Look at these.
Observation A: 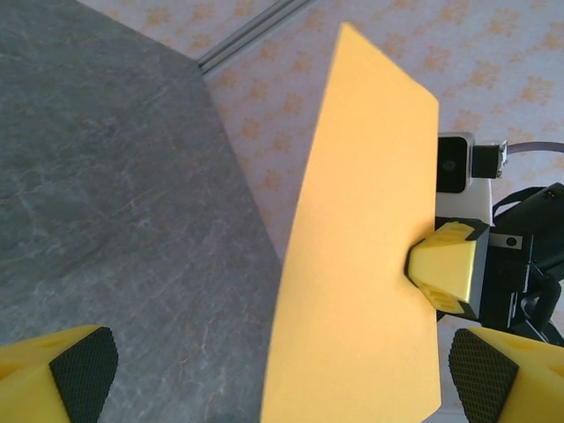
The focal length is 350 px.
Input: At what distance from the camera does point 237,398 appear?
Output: 49.9 cm or so.
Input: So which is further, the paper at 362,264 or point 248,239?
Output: Point 248,239 is farther.
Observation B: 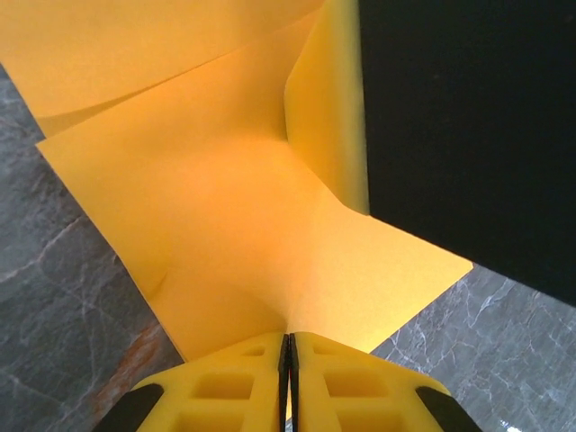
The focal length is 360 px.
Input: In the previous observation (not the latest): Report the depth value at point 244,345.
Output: Somewhere near 56.1 cm.
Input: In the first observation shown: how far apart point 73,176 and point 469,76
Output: My estimate is 70.3 cm.
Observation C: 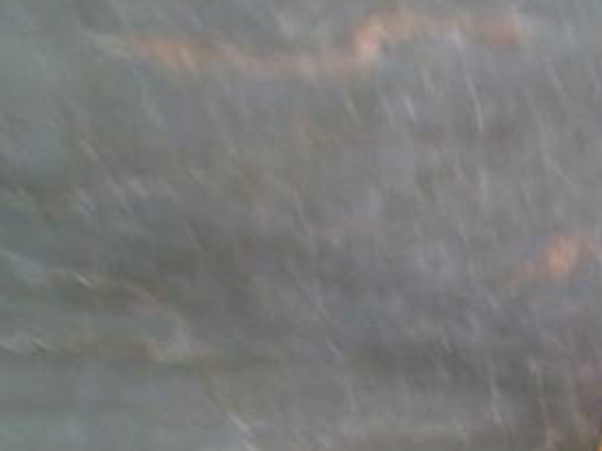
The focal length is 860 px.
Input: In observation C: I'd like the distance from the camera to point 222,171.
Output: Somewhere near 29.6 cm.
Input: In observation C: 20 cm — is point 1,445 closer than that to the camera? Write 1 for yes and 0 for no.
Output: 0
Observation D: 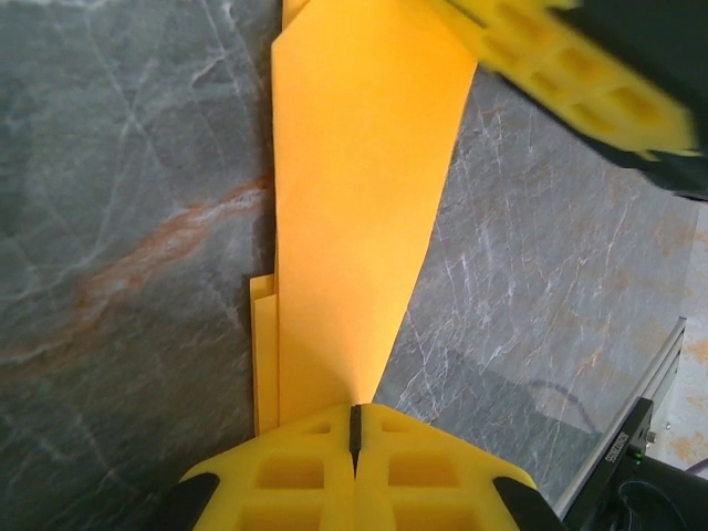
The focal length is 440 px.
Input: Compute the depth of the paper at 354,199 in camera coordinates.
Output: Depth: 8.3 cm.
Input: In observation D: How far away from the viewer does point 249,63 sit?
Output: The camera is 6.5 cm from point 249,63.
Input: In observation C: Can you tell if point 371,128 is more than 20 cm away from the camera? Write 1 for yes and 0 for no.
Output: 1
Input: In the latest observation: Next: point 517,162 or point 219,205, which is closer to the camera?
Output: Going with point 219,205.
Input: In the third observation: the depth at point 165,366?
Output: Somewhere near 26.8 cm.
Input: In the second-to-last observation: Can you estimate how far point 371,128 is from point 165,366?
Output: About 11.8 cm.
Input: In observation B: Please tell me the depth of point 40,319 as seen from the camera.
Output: Depth: 7.1 cm.
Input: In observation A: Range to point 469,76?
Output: The depth is 66.8 cm.
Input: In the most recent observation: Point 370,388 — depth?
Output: It's roughly 9.7 cm from the lens.
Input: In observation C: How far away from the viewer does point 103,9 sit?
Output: 30.1 cm or so.
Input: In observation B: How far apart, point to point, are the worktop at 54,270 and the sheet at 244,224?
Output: Best guess: 4.1 cm.
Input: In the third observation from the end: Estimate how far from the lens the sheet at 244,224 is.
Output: Roughly 8.7 cm.
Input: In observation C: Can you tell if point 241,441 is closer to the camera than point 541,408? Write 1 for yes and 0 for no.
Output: 1
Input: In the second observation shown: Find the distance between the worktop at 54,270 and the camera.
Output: Roughly 7.1 cm from the viewpoint.
